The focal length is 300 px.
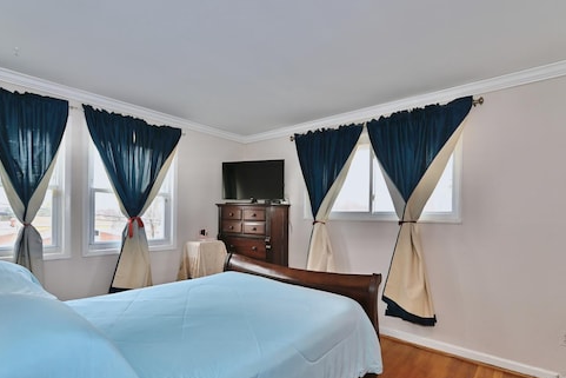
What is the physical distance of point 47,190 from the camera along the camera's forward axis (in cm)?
277

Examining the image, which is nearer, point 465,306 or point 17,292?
point 17,292

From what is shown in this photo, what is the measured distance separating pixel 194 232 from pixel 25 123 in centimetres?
208

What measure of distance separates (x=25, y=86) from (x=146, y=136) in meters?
1.08

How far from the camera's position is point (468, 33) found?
2022 mm

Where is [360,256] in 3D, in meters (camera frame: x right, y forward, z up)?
(0.88, 3.32, -0.78)

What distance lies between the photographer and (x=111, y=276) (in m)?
3.06

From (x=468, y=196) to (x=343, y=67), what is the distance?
160 centimetres

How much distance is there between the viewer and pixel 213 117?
370 centimetres

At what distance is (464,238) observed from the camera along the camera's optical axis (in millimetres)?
2702

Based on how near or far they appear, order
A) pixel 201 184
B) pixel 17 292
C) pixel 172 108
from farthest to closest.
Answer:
1. pixel 201 184
2. pixel 172 108
3. pixel 17 292

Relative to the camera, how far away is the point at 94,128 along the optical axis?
9.88 ft

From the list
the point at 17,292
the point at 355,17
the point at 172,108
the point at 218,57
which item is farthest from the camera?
the point at 172,108

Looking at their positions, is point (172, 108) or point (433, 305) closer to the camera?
point (433, 305)

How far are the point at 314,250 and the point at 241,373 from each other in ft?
8.15

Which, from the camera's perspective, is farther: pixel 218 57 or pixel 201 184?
pixel 201 184

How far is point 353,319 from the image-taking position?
67.0 inches

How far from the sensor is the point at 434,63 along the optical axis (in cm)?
239

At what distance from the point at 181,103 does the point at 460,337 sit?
3.59 metres

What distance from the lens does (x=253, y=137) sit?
4515 mm

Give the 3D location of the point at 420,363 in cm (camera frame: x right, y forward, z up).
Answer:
(119, 248, -153)

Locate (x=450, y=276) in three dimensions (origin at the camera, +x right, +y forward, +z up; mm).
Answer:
(1557, 2744, -828)

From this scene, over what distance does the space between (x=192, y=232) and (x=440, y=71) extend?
324 cm
